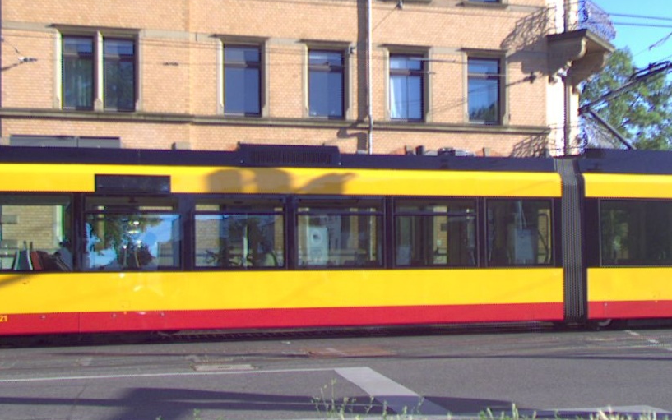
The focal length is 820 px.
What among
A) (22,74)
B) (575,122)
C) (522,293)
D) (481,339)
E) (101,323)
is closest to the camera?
(101,323)

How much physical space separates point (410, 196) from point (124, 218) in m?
5.70

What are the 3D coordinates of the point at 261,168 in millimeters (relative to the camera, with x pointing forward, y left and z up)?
(14253, 1304, 680)

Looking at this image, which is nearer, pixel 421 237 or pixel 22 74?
pixel 421 237

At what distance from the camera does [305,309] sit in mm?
14170

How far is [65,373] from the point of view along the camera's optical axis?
33.2ft

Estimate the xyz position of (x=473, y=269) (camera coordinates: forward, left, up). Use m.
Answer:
(14.96, -2.50, -1.05)

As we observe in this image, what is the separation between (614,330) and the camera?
619 inches

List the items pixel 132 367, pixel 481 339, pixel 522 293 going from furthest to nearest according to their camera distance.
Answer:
pixel 522 293 > pixel 481 339 > pixel 132 367

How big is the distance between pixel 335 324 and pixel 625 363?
17.3 ft

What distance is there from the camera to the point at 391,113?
23574mm

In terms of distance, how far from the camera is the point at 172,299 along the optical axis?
13.6 m

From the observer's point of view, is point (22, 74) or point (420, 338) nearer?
point (420, 338)

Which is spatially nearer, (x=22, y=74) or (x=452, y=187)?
(x=452, y=187)

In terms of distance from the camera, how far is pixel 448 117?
23.6 m

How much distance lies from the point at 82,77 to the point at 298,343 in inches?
450

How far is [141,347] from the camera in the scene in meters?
13.3

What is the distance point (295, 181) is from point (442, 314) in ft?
11.6

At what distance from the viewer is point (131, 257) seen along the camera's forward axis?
13.6 meters

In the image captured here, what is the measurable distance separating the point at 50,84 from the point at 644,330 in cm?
1518

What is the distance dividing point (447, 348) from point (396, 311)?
2120mm

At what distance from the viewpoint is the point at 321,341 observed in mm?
14064

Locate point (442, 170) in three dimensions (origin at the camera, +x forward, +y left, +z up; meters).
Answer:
(14.97, -1.92, 0.69)
